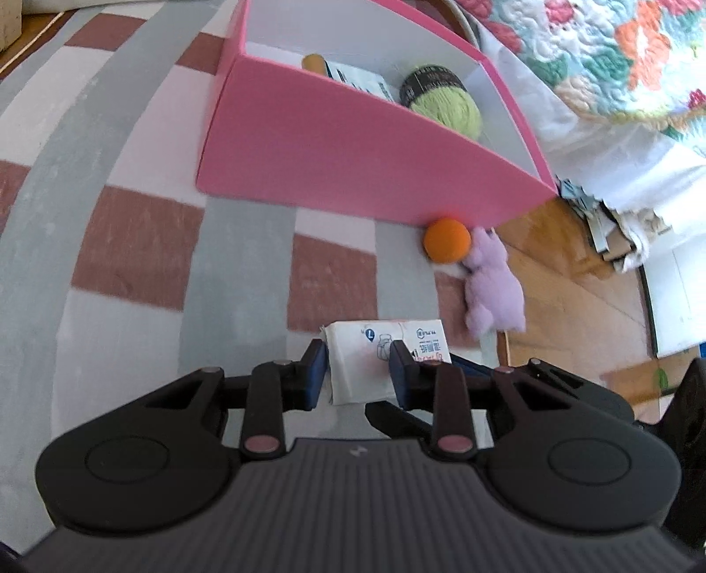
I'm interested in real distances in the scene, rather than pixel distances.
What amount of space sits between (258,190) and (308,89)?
8.7 cm

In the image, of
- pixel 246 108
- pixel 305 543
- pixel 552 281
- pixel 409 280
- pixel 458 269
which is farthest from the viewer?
pixel 552 281

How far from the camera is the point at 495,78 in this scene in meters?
0.307

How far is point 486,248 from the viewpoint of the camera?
0.976 feet

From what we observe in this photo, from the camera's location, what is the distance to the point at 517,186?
0.771 ft

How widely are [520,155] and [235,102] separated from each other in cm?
27.6

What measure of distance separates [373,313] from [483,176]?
0.418 ft

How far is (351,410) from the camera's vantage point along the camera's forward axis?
0.198 metres

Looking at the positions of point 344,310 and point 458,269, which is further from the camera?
point 458,269

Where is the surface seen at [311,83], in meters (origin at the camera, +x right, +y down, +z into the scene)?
(-0.020, -0.083, 0.126)

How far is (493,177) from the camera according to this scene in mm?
221

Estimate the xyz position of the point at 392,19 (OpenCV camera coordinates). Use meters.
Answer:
(0.037, -0.258, 0.261)

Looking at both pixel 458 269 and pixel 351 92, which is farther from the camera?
pixel 458 269

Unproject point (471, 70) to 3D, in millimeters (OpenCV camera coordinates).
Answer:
(141, -247, 329)

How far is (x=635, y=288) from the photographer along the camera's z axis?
1.057 metres

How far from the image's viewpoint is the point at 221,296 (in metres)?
0.178

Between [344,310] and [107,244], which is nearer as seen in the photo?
[107,244]

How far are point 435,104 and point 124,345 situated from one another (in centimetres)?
32.2

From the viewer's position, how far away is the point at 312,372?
107 mm

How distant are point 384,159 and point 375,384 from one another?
0.127 metres

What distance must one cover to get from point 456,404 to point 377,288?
171mm

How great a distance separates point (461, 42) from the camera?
29.0 centimetres

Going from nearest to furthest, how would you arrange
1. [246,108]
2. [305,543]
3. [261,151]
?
[305,543] < [246,108] < [261,151]
